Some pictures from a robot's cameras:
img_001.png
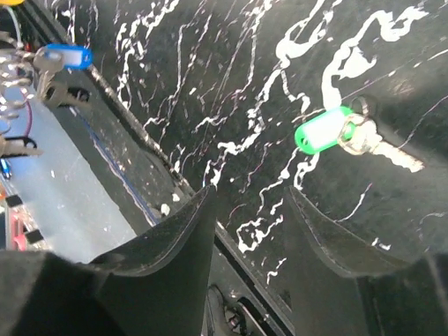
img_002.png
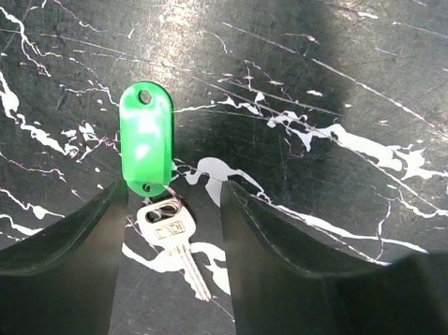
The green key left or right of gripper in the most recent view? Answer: left
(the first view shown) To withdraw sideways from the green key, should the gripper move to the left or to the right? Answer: left
